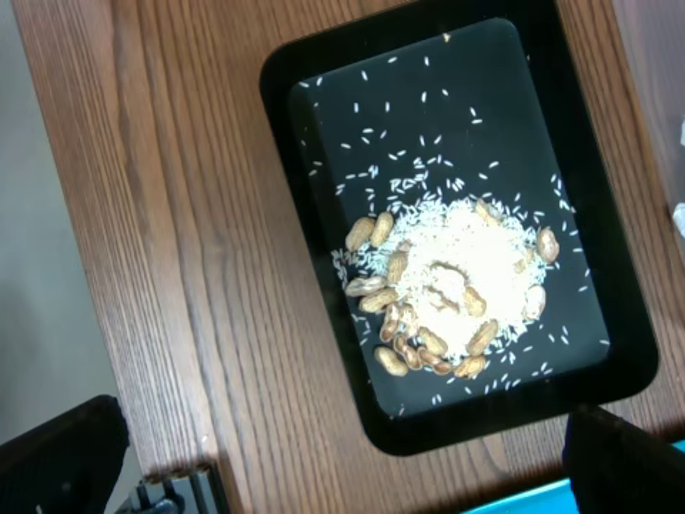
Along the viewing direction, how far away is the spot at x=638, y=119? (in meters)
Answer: about 0.312 meters
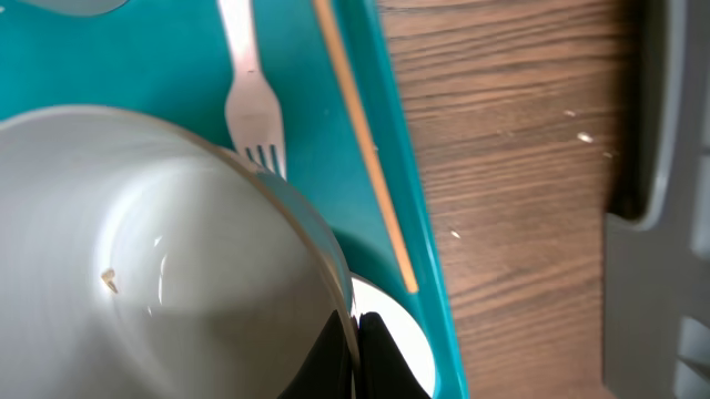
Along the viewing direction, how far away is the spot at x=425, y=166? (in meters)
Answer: about 0.199 meters
